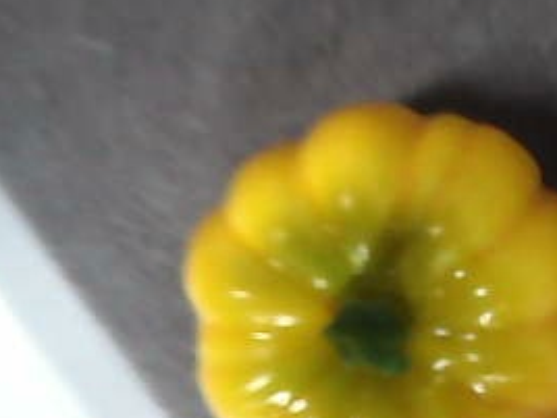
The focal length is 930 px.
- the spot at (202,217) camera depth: 22.8 centimetres
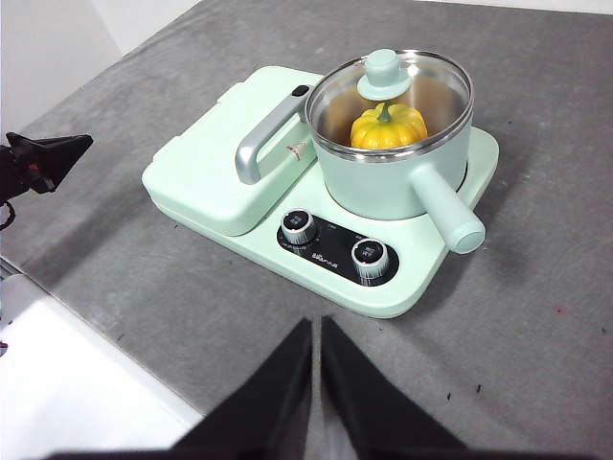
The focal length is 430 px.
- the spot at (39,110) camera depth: 143.3 centimetres
